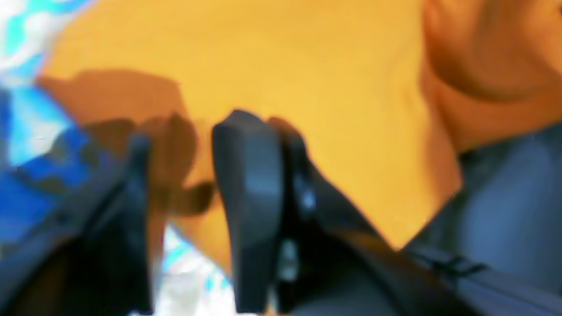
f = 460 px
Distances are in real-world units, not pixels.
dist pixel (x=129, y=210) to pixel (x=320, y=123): 0.109 metres
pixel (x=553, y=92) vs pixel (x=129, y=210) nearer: pixel (x=129, y=210)
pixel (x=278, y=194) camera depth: 0.086 metres
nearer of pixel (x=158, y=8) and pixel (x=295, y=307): pixel (x=295, y=307)
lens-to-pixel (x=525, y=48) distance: 0.228 metres
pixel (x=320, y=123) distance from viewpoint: 0.183 metres
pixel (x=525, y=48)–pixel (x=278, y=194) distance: 0.187 metres
